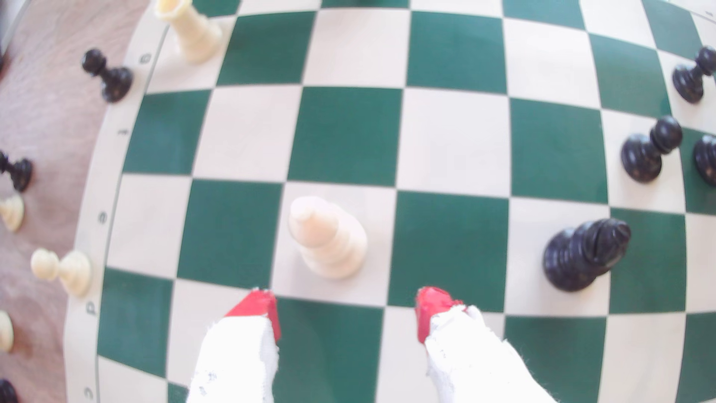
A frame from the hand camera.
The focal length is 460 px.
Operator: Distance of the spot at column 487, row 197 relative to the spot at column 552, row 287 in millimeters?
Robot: Roughly 36 millimetres.
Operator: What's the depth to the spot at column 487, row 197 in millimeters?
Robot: Depth: 141 millimetres.
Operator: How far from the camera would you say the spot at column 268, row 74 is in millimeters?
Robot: Roughly 160 millimetres.
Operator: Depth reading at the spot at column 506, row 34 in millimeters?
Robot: Depth: 155 millimetres.
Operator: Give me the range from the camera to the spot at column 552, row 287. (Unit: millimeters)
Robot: Around 132 millimetres.
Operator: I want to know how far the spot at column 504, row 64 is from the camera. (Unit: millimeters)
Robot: 152 millimetres from the camera.
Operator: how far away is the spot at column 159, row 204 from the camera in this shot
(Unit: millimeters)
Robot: About 151 millimetres.
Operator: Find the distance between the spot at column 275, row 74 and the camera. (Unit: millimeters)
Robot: Roughly 159 millimetres from the viewpoint.
